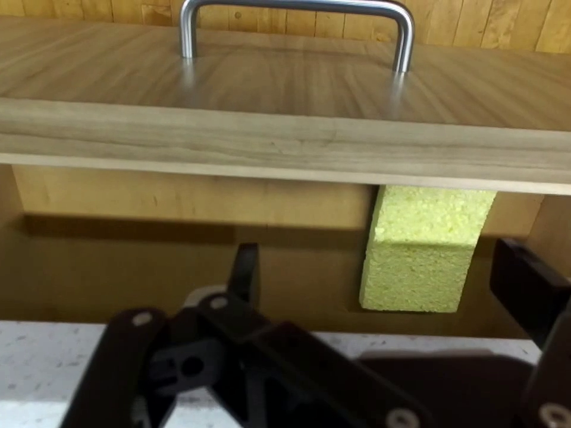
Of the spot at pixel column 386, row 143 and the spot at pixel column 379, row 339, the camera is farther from the spot at pixel column 379, row 339.
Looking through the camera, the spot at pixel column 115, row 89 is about 16 cm away.
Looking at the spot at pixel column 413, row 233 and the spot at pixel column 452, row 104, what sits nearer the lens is the spot at pixel column 452, row 104.
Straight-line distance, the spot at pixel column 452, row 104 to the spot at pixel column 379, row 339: 10 cm.
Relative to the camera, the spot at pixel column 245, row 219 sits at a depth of 29 cm.
